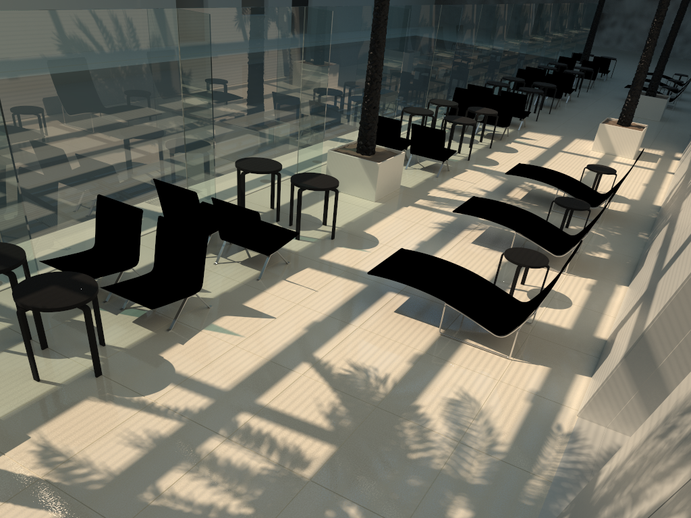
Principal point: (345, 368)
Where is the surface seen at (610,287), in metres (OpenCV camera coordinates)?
(3.63, -1.11, 8.07)

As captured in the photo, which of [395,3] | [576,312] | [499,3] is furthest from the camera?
[499,3]

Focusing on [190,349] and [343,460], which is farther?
[190,349]

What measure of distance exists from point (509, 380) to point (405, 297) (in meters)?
1.86

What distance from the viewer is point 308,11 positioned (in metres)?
9.25

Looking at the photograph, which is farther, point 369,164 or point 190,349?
point 369,164

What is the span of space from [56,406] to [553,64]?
23138 mm

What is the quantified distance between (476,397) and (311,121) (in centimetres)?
658

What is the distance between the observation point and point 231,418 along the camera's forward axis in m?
5.11

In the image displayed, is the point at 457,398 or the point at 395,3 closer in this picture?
the point at 457,398

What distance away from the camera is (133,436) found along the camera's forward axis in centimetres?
481

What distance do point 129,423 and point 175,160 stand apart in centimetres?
454

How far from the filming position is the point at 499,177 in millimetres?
11872

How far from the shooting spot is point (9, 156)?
5.53m

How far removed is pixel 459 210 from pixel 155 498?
6312 millimetres

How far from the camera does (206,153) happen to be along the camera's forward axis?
26.1 feet

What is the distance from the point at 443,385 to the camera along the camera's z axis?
19.1 ft

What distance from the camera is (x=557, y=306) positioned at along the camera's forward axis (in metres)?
7.45

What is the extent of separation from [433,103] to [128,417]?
37.8 feet

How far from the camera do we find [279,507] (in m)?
4.35

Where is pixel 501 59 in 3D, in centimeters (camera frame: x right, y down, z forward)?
(489, -970, 1843)

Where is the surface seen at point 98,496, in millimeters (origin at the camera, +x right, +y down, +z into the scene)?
(-1797, 928, 4276)

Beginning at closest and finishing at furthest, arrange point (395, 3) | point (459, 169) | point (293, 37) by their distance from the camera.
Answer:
point (293, 37), point (459, 169), point (395, 3)
